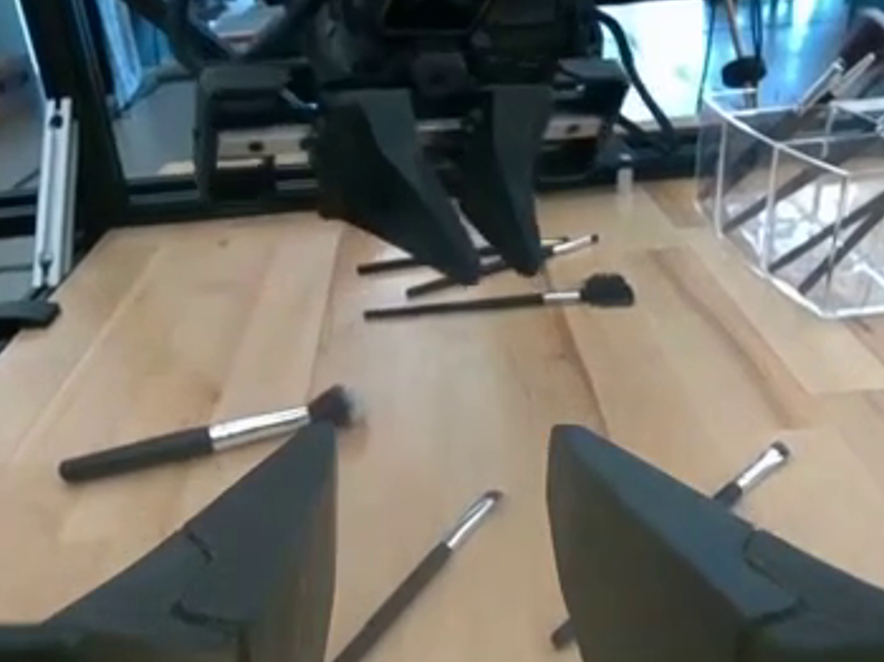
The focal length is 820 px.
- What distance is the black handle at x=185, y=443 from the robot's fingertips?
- about 28.0 cm
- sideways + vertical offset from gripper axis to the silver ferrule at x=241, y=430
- left: 7.1 cm / down: 12.3 cm
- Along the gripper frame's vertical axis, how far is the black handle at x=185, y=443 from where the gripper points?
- down: 12.5 cm
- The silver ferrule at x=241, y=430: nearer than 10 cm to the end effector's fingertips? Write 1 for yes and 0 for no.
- 0
